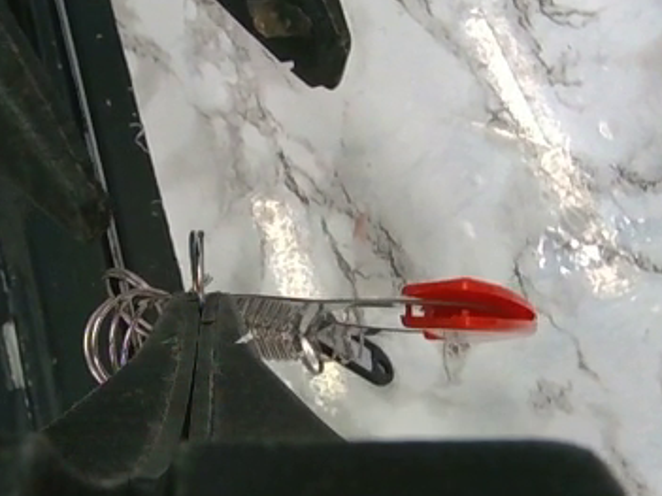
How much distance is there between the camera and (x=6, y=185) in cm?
39.7

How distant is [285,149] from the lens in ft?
1.18

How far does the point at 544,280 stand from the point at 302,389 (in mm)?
113

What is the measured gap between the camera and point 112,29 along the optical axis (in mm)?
402

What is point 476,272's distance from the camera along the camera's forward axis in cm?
32.5

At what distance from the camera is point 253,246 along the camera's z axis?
0.35 m

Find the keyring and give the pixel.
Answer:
[115,321]

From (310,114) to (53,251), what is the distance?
0.16 m

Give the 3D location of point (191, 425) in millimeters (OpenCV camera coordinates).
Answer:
(-16, 21, 86)

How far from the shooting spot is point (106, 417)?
84mm

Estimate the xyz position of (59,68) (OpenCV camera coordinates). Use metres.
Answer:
(-0.156, -0.103, 0.407)

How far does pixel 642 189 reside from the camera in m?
0.31

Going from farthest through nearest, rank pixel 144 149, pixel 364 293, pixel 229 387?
pixel 144 149
pixel 364 293
pixel 229 387

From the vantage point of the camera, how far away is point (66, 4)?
0.41 meters

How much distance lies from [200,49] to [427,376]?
0.20 metres

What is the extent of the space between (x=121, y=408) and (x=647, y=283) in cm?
26.5

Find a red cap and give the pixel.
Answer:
[466, 306]

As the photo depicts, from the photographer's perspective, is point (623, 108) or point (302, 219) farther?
point (302, 219)

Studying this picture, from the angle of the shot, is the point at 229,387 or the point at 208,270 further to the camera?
the point at 208,270
